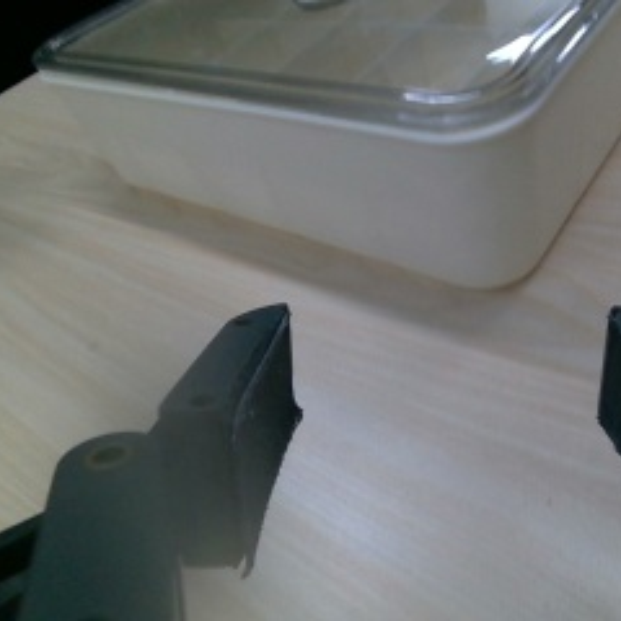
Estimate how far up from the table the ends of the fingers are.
about 78 millimeters
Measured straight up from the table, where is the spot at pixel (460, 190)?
about 56 millimeters
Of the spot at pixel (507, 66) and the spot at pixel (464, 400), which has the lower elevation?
the spot at pixel (464, 400)
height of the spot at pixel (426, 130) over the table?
about 77 millimeters
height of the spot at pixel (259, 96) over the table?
about 81 millimeters
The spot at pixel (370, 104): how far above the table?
about 81 millimeters
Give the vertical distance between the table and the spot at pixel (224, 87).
about 81 millimeters
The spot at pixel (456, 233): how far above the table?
about 35 millimeters
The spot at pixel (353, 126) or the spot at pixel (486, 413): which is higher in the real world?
the spot at pixel (353, 126)
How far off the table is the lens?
about 167 millimeters
